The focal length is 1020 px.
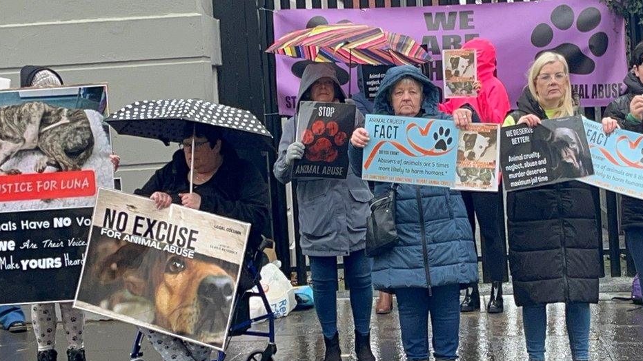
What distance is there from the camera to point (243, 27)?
845 cm

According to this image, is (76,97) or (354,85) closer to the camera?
(76,97)

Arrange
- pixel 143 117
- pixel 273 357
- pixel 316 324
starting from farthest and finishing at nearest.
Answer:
pixel 316 324 → pixel 273 357 → pixel 143 117

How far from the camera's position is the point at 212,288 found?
5.23 meters

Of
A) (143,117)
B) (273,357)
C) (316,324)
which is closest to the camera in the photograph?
(143,117)

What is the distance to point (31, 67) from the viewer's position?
675cm

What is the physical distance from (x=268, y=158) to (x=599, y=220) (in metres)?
2.72

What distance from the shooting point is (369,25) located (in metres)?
8.30

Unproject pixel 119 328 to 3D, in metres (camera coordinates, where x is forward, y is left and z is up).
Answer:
(7.96, 1.58, -1.16)

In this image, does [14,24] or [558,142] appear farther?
[14,24]

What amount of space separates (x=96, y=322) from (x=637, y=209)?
4.43 meters

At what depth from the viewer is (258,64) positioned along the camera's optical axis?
332 inches

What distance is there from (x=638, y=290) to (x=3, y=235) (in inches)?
186

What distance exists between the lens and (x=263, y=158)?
8.44 m

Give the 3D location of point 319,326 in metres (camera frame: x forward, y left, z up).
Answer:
(7.73, 0.02, -1.12)

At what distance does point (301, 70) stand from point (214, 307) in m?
3.50

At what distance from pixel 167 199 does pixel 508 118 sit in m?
1.98

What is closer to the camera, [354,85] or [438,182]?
[438,182]

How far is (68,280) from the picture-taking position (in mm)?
6095

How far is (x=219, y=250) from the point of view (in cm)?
521

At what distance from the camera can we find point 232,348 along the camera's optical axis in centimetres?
712

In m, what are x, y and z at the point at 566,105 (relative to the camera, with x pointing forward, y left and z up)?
(5.72, -1.38, 0.42)

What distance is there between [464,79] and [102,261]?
2635 millimetres
